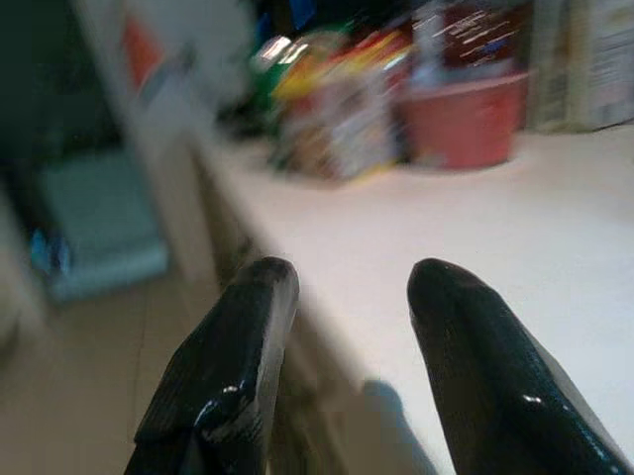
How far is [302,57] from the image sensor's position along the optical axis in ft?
1.451

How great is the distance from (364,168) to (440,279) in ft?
1.273

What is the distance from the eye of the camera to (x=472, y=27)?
479 millimetres

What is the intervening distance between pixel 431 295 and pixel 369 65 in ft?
1.360

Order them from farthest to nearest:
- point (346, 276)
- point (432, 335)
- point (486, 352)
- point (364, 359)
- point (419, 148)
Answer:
point (419, 148) > point (346, 276) > point (364, 359) > point (432, 335) > point (486, 352)

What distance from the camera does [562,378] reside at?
0.061 metres

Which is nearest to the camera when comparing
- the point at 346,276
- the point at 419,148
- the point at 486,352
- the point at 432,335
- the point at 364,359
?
the point at 486,352

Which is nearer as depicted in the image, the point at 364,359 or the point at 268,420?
the point at 268,420

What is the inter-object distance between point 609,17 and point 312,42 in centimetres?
33.1

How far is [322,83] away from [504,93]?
17.9cm

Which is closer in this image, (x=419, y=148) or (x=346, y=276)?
(x=346, y=276)

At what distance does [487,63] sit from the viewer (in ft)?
1.574

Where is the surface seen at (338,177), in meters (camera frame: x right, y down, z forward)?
(0.020, -0.067, 0.452)

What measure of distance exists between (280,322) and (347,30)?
532 millimetres

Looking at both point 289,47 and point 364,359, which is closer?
point 364,359

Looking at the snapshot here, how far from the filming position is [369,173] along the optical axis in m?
0.472

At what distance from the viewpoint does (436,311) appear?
0.084 meters

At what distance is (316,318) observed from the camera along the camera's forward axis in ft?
0.740

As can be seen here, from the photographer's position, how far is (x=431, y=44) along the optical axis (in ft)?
1.600

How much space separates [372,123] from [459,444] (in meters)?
0.419

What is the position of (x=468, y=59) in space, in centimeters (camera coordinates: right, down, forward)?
(17.8, -21.5, 48.4)

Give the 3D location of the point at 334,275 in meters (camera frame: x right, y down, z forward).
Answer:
(0.009, 0.024, 0.260)

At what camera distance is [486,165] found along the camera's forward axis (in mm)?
419
